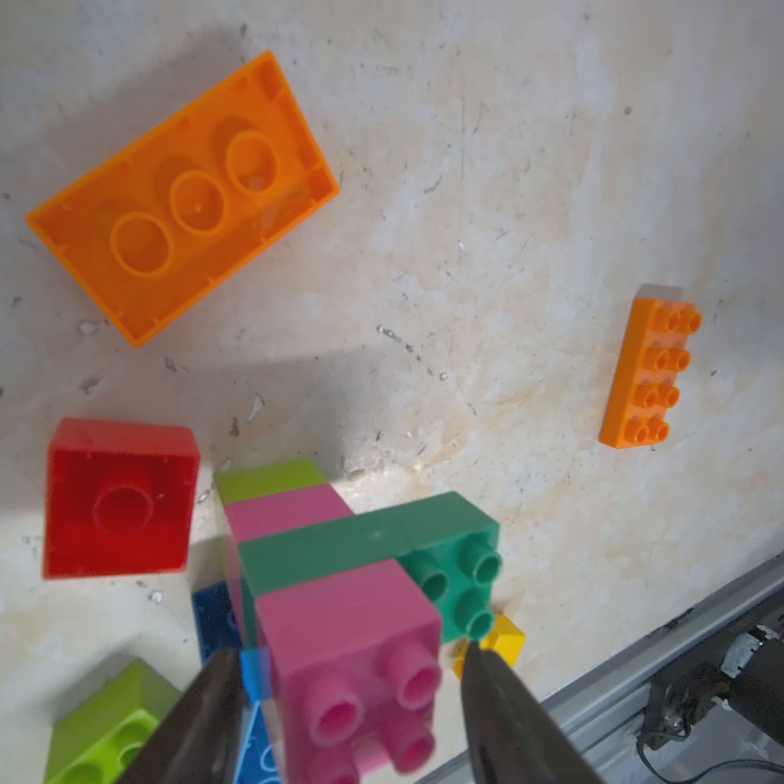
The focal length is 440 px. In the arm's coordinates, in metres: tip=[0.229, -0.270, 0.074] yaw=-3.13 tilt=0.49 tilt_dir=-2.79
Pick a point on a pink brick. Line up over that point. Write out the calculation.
Pink brick: pixel (345, 632)
Where the gripper would land: (343, 664)
Gap right in the image ≈ -0.006 m
Gap up in the image ≈ 0.020 m
Image right, in the arm's axes = (cos(yaw), sin(yaw)) = (cos(-3.13), sin(-3.13)) = (-1.000, -0.012)
Image up, in the arm's axes = (-sin(yaw), cos(yaw)) = (0.012, -1.000)
Move = gap right × image right + gap up × image up = -0.006 × (-1.000, -0.012) + 0.020 × (0.012, -1.000) = (0.006, -0.020) m
Target = tip + move = (0.229, -0.270) + (0.006, -0.020) = (0.235, -0.290) m
Distance to move = √(0.006² + (-0.020)²) = 0.021 m
Lined up before moving (within 0.02 m)? 0.021 ≥ 0.02, so no
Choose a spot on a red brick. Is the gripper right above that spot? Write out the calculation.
Red brick: pixel (121, 498)
Where the gripper would land: (343, 664)
Gap right in the image ≈ -0.039 m
Gap up in the image ≈ 0.027 m
Image right, in the arm's axes = (cos(yaw), sin(yaw)) = (cos(-3.13), sin(-3.13)) = (-1.000, -0.012)
Image up, in the arm's axes = (-sin(yaw), cos(yaw)) = (0.012, -1.000)
Move = gap right × image right + gap up × image up = -0.039 × (-1.000, -0.012) + 0.027 × (0.012, -1.000) = (0.039, -0.027) m
Target = tip + move = (0.229, -0.270) + (0.039, -0.027) = (0.268, -0.297) m
Distance to move = √(0.039² + (-0.027)²) = 0.047 m
Lined up (within 0.02 m)? 0.047 ≥ 0.02, so no
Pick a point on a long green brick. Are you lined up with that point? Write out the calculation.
Long green brick: pixel (379, 543)
Where the gripper would land: (343, 664)
Gap right in the image ≈ 0.013 m
Gap up in the image ≈ 0.020 m
Image right, in the arm's axes = (cos(yaw), sin(yaw)) = (cos(-3.13), sin(-3.13)) = (-1.000, -0.012)
Image up, in the arm's axes = (-sin(yaw), cos(yaw)) = (0.012, -1.000)
Move = gap right × image right + gap up × image up = 0.013 × (-1.000, -0.012) + 0.020 × (0.012, -1.000) = (-0.013, -0.020) m
Target = tip + move = (0.229, -0.270) + (-0.013, -0.020) = (0.216, -0.290) m
Distance to move = √((-0.013)² + (-0.020)²) = 0.024 m
Lined up (within 0.02 m)? 0.024 ≥ 0.02, so no
